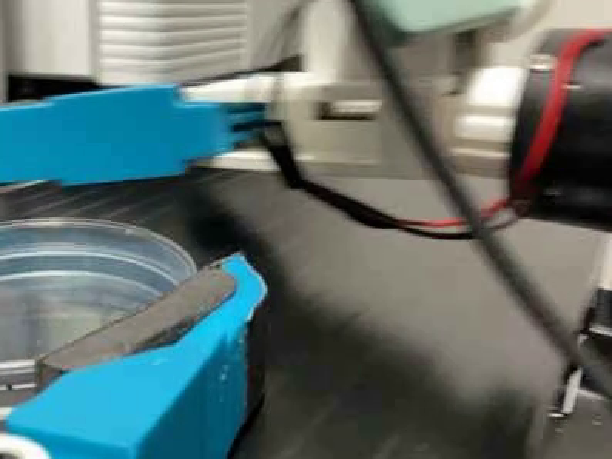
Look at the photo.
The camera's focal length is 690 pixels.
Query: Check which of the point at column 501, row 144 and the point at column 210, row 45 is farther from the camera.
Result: point at column 210, row 45
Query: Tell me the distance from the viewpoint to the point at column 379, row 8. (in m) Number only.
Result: 0.136
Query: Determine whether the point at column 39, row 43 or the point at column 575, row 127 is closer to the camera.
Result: point at column 575, row 127
